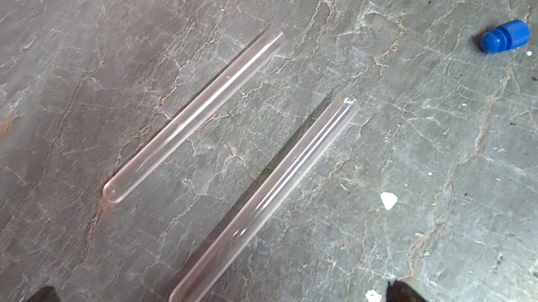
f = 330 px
> To set a sponge in the opposite half of the image from the blue stopper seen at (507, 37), should the robot put it in the left or right half?
a. right
b. left
b. left
> Once the picture is given a quarter turn to the right, is the blue stopper positioned lower or higher than the tube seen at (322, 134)?
a. higher
b. lower
b. lower
> From the camera's view, if the gripper moved a little leftward, would the space between it and the tube get smaller or larger?
a. larger
b. smaller
a. larger
